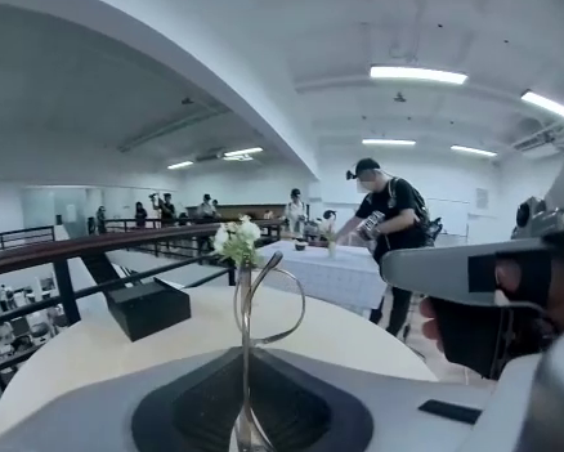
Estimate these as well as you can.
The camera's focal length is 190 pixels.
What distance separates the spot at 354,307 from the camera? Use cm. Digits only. 119.3
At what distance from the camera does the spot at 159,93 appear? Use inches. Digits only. 109.5
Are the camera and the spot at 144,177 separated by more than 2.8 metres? yes
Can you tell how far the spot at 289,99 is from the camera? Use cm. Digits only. 283.8
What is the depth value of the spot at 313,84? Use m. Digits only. 3.026
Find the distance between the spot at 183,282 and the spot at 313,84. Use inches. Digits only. 155.9
